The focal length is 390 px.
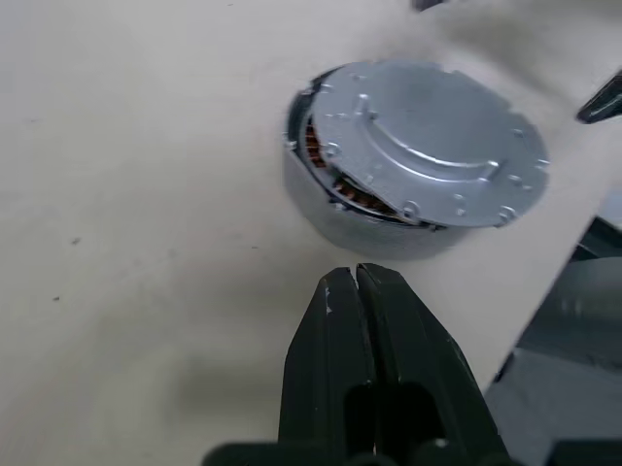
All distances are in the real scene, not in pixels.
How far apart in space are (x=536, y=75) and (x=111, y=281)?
0.24m

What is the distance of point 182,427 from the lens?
11.4 cm

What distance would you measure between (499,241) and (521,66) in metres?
0.12

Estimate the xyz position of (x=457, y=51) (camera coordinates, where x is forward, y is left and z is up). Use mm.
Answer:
(219, -83, 105)

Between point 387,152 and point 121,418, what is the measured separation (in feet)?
0.38

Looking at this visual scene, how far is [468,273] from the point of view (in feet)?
0.49

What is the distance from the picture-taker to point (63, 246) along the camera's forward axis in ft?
0.45

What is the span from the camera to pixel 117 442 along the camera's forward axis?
0.11 meters

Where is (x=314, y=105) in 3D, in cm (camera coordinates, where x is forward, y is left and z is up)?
(13.0, -0.1, 4.4)

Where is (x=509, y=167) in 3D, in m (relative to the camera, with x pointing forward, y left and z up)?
(0.133, -0.069, 0.024)

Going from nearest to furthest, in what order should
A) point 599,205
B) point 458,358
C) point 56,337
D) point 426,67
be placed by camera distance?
point 458,358
point 56,337
point 426,67
point 599,205

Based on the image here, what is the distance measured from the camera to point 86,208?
144 millimetres

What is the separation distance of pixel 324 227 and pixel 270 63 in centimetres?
9.7

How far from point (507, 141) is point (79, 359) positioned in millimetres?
162

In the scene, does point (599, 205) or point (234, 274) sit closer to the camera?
point (234, 274)

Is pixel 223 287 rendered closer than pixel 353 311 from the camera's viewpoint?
No

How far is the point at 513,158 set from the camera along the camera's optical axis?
0.14 m

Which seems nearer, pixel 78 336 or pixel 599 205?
pixel 78 336

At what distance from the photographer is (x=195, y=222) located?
0.479ft

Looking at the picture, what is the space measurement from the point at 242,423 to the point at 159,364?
1.26 inches

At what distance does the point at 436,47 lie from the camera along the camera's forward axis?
218mm

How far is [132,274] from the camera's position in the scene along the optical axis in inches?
5.28

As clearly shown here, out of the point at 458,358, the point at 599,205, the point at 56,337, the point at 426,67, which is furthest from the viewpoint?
the point at 599,205
